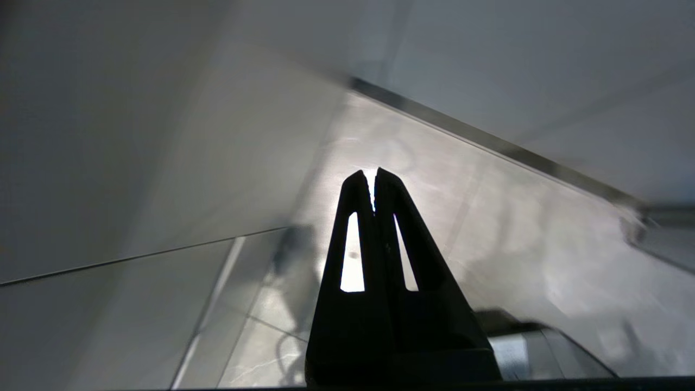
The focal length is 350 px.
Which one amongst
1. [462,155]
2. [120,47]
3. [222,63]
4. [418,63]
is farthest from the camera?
[462,155]

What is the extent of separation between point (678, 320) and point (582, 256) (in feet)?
0.863

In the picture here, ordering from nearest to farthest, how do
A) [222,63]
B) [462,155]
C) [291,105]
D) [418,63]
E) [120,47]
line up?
[120,47] < [222,63] < [291,105] < [418,63] < [462,155]

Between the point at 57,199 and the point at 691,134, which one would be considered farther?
the point at 691,134

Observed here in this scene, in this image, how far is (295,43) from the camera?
1.160 feet

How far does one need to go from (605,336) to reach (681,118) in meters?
0.610

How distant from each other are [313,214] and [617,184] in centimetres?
72.2

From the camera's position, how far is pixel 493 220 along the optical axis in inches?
36.01

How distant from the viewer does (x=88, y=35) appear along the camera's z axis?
128 mm

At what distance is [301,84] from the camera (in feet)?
1.419

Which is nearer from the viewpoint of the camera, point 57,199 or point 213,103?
point 57,199

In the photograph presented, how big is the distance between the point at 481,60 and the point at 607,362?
0.815 meters

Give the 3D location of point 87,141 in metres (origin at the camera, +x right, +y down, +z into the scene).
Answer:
(-0.108, -0.024, 0.147)

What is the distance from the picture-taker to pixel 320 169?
950 millimetres

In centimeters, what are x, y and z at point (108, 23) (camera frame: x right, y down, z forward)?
(-9.0, -6.7, 13.3)

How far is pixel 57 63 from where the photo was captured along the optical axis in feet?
0.396

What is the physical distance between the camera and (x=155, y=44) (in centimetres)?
16.2

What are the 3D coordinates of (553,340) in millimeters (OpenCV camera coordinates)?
(374, 253, 628)

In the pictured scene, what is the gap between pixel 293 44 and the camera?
34.7 cm

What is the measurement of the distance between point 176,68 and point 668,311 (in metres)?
1.157

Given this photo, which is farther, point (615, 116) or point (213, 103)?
point (615, 116)

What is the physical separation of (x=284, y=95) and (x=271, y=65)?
0.076 m

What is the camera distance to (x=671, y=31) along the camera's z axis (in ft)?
1.154
